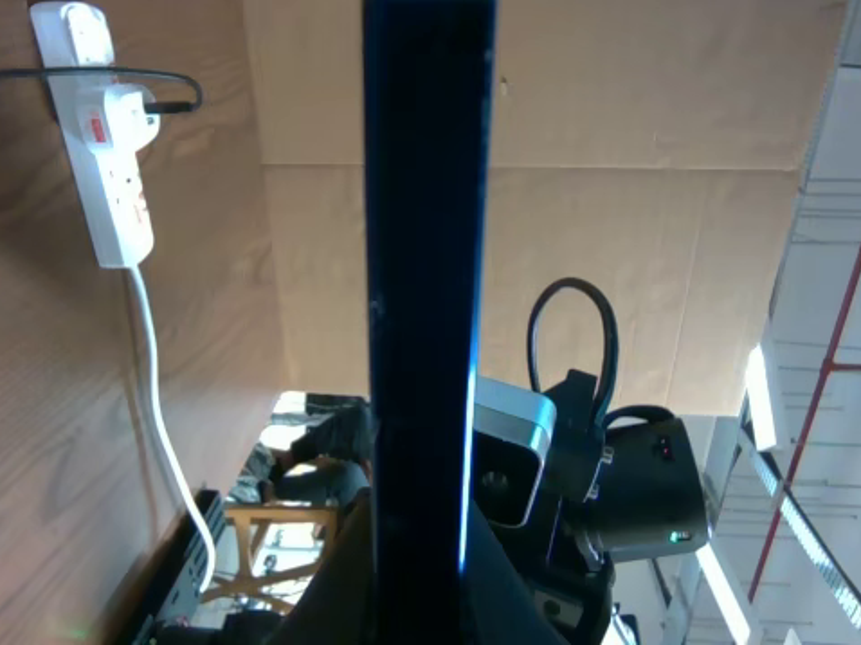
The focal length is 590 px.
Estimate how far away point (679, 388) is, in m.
0.973
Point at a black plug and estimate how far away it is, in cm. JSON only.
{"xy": [172, 109], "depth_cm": 47.7}
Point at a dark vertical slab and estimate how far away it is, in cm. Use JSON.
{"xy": [425, 267], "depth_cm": 5.5}
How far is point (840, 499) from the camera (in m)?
3.386
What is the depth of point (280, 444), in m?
2.265
